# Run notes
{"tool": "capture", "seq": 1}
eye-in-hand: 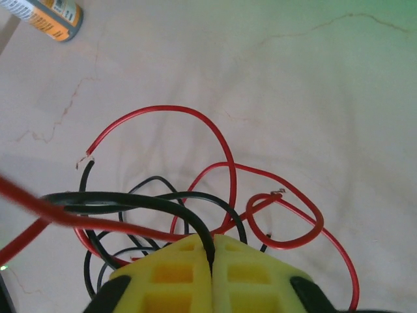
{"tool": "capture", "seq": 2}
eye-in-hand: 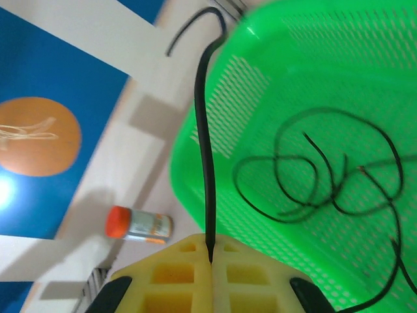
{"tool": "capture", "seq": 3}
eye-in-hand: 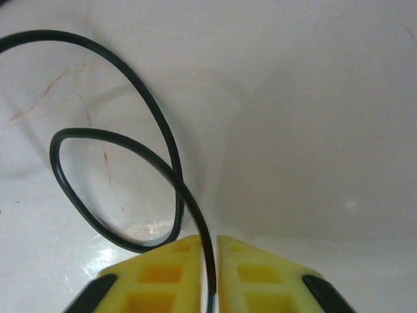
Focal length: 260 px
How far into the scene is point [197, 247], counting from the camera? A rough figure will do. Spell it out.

Eight centimetres.

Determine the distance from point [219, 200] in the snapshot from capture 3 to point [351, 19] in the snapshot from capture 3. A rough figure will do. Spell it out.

Seven centimetres.

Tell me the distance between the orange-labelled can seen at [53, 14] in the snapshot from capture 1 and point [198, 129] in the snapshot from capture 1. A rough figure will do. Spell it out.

Twenty-two centimetres.

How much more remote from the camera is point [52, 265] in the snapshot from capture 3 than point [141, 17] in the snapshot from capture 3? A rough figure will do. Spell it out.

Three centimetres.

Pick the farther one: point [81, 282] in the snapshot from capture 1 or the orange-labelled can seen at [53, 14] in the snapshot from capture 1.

The orange-labelled can seen at [53, 14] in the snapshot from capture 1.

